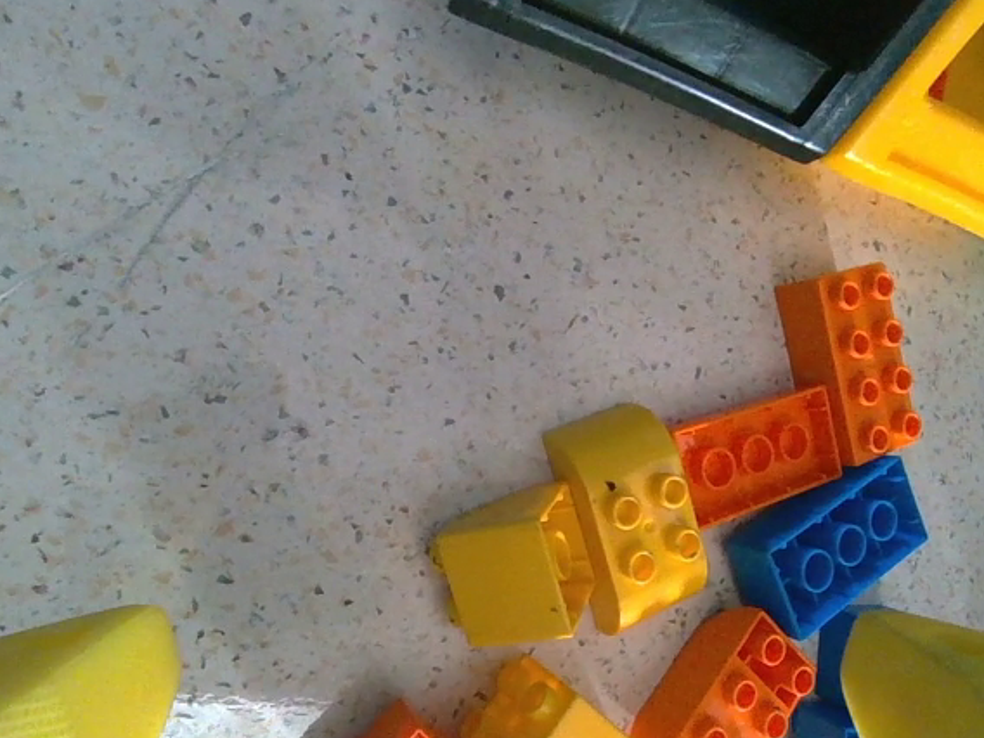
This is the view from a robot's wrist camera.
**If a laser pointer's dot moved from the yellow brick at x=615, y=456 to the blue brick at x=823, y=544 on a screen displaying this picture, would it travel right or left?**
Right.

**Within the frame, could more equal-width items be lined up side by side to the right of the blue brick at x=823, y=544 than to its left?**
No.

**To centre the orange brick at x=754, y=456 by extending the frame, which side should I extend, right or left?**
Right.

